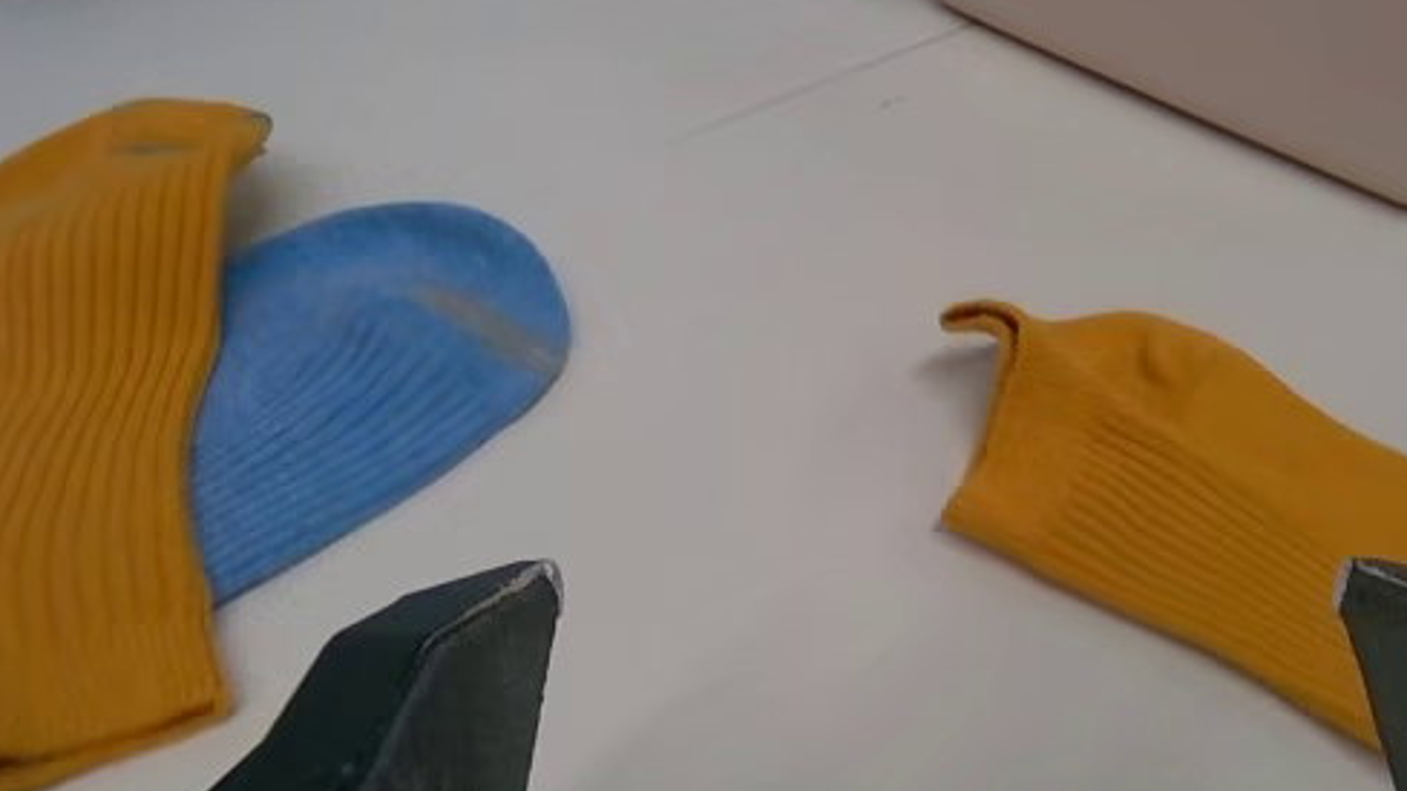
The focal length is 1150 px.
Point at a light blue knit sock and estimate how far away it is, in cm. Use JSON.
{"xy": [392, 329], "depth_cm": 23.2}
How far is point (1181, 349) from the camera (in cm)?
25.2
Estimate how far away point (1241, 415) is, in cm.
24.1
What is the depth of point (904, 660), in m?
0.195
